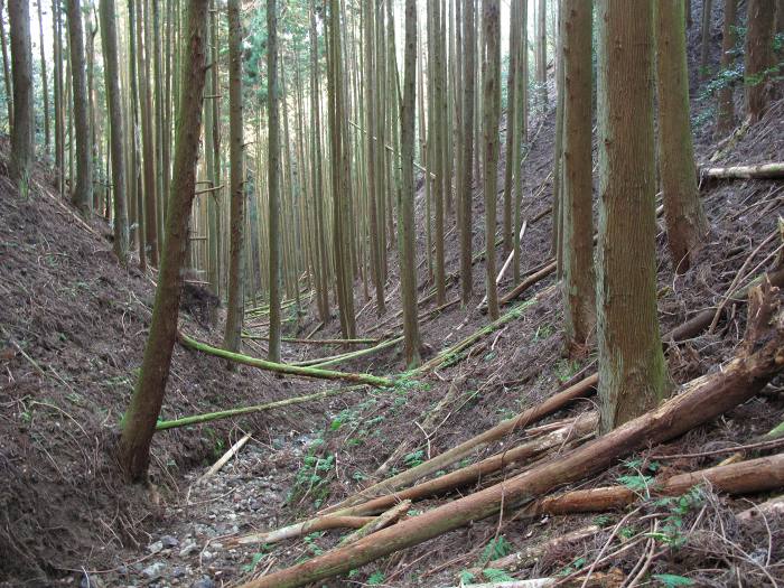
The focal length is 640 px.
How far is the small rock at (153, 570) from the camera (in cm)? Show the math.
Edge pixels: (145, 579), (163, 562)
True size ≈ 17.2 cm
Apparent size = √((163 − 145)² + (579 − 562)²) = 25 px
Depth = focal length × true size ÷ apparent size = 640 × 17.2 ÷ 25 = 440.3 cm
